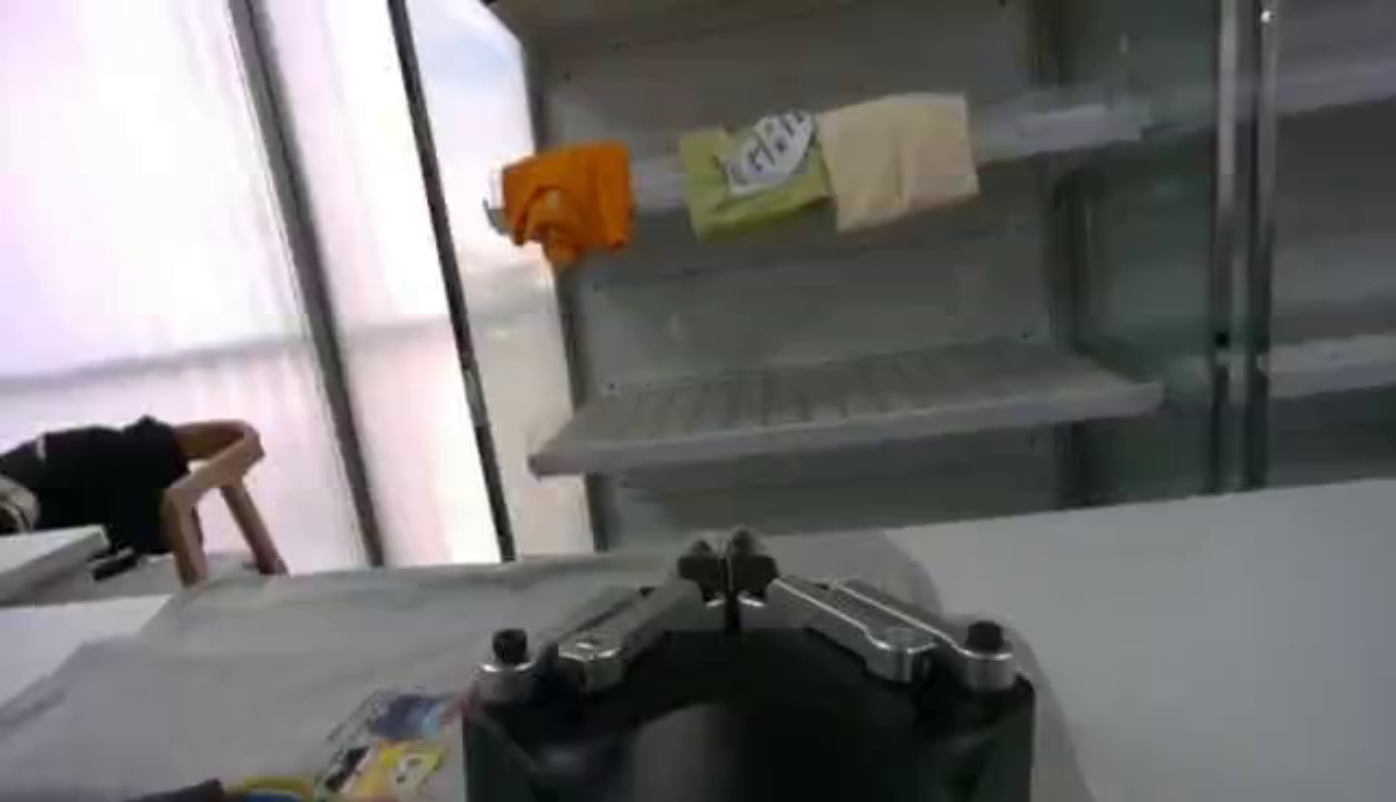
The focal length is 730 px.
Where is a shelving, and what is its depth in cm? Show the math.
Pixel: (1000, 384)
Edge pixels: (558, 434), (1115, 373)
Span in the image = sqrt((1115 - 558)^2 + (434 - 373)^2) = 560 px
Actual span ≈ 87.1 cm
Depth = focal length * actual span / span in the image = 730 * 87.1 / 560 = 113.5 cm
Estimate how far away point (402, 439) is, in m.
1.803
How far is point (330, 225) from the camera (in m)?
1.712
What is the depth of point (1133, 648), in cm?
33.7
